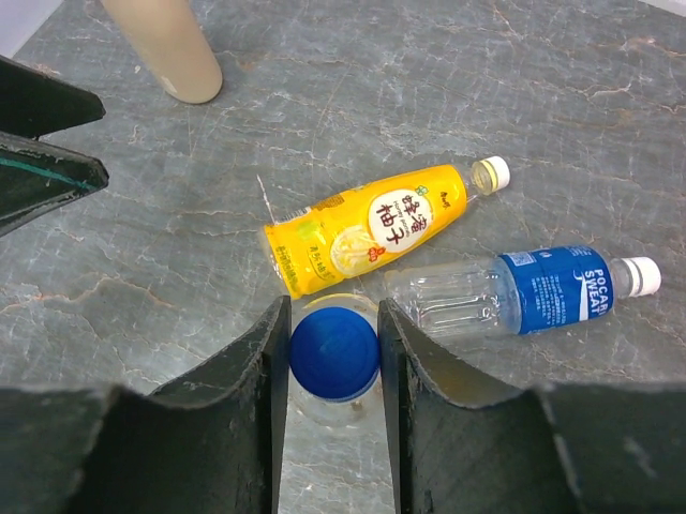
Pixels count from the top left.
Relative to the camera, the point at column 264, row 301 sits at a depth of 381 mm.
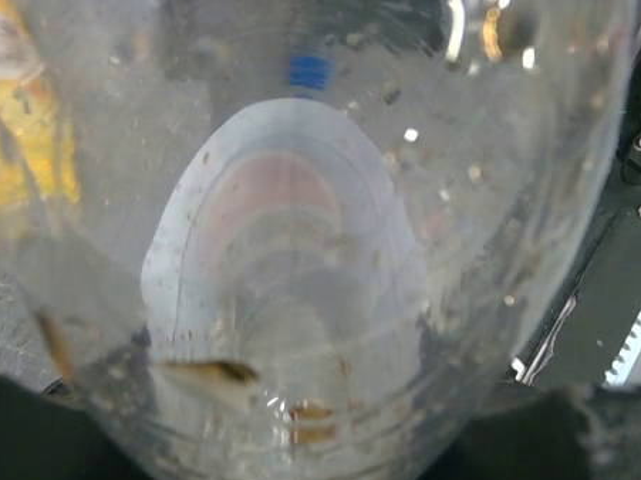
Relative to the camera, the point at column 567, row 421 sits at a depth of 34 mm.
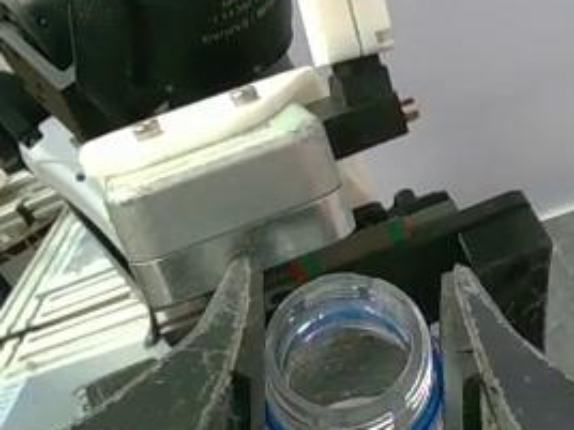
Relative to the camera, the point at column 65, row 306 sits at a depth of 1047 mm.
